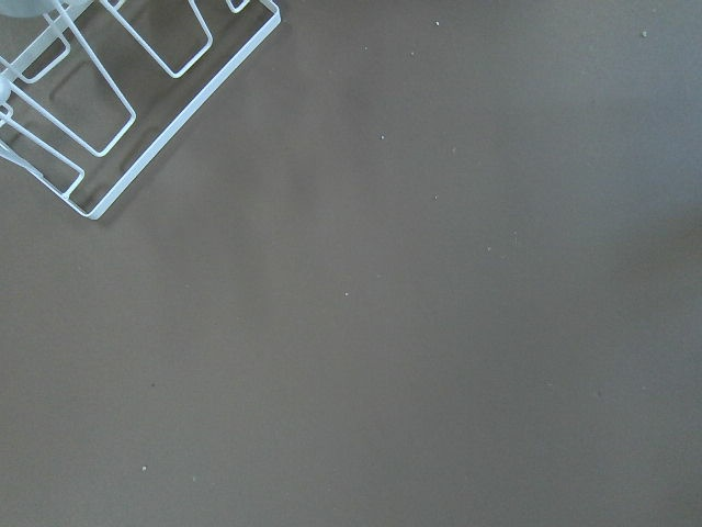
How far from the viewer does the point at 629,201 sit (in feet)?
1.382

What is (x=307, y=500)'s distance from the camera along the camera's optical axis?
0.387 metres

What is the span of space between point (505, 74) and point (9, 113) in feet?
1.311

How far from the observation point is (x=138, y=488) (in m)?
0.382

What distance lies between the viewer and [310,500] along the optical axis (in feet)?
1.270

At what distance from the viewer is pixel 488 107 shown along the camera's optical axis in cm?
42.4

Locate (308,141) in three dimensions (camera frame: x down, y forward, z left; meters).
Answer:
(-0.102, 0.414, 0.035)

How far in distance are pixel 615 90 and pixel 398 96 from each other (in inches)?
7.28

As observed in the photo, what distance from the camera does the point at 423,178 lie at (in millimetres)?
416

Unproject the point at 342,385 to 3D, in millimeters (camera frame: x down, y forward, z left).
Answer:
(93, 397, 7)

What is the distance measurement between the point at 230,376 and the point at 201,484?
83 mm

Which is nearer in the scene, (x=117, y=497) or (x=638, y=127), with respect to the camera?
(x=117, y=497)

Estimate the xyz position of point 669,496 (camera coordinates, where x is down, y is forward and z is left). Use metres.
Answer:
(0.181, 0.399, -0.250)

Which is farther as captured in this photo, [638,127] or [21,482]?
[638,127]

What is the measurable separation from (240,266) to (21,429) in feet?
0.670

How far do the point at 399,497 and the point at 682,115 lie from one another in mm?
393

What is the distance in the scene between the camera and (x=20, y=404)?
384 millimetres

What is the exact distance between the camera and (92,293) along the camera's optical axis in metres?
0.395

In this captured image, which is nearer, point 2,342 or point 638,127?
point 2,342

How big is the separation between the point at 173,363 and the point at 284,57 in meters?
0.261

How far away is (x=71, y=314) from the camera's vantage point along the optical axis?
393 mm
